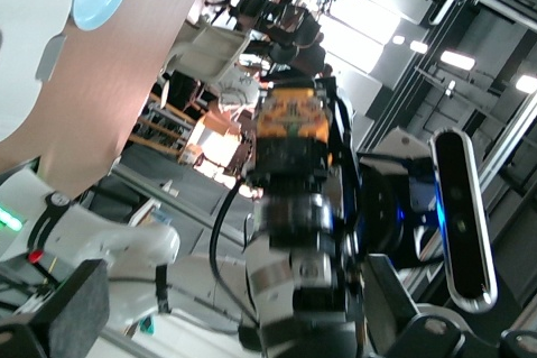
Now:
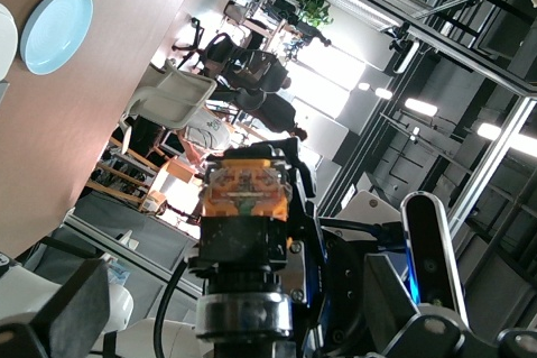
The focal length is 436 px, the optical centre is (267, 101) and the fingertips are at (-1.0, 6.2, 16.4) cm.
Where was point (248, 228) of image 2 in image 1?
[296, 146]
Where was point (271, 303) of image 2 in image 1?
[316, 206]
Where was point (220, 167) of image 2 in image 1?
[270, 97]
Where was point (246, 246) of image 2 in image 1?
[294, 160]
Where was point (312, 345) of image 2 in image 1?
[348, 249]
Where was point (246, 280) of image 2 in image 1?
[294, 187]
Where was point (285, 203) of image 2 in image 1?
[326, 127]
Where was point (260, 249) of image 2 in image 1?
[306, 163]
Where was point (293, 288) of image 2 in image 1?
[333, 206]
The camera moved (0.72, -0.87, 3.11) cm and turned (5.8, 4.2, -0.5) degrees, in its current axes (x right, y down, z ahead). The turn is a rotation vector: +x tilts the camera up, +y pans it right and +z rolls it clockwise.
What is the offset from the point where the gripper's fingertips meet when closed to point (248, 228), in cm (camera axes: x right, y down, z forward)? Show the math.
Same point in image 1: (296, 146)
Lens distortion: small
With the camera's turn undone = (296, 146) rotated by (-5.8, -4.2, 0.5) degrees = (264, 191)
Parallax in y = 191 − 228 = -37 px
Pixels from centre = 191 − 101 = 90 px
Depth = (focal length × move down − pixels from centre × move ahead) ÷ parallax = (436 × (-0.87) − 90 × 3.11) ÷ (-37) = (-379.32 − 279.9) ÷ (-37) = -659.22 ÷ (-37) = 17.8 cm
Right of the camera = (x − centre x) × depth ÷ focal length = (248 − 267) × 17.8 ÷ 436 = -0.8 cm
Down from the camera = (y − centre y) × depth ÷ focal length = (228 − 101) × 17.8 ÷ 436 = 5.2 cm
From the fingertips = (right, down, depth) − fingertips = (-0.8, 5.2, 17.8) − (-1.0, 6.2, 16.4) = (0.2, -1.0, 1.4) cm
Would closing now pinch that exact spot? maybe
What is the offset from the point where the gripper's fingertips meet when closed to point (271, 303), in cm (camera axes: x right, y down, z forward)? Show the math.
Same point in image 1: (316, 206)
Lens distortion: small
With the camera's turn undone = (316, 206) rotated by (-5.8, -4.2, 0.5) degrees = (284, 254)
Parallax in y = 254 − 303 = -49 px
Pixels from centre = 254 − 101 = 153 px
Depth = (focal length × move down − pixels from centre × move ahead) ÷ parallax = (436 × (-0.87) − 153 × 3.11) ÷ (-49) = (-379.32 − 475.83) ÷ (-49) = -855.15 ÷ (-49) = 17.5 cm
Right of the camera = (x − centre x) × depth ÷ focal length = (271 − 267) × 17.5 ÷ 436 = 0.2 cm
Down from the camera = (y − centre y) × depth ÷ focal length = (303 − 101) × 17.5 ÷ 436 = 8.1 cm
From the fingertips = (right, down, depth) − fingertips = (0.2, 8.1, 17.5) − (-1.0, 6.2, 16.4) = (1.2, 1.9, 1.1) cm
Would closing now pinch that exact spot? no
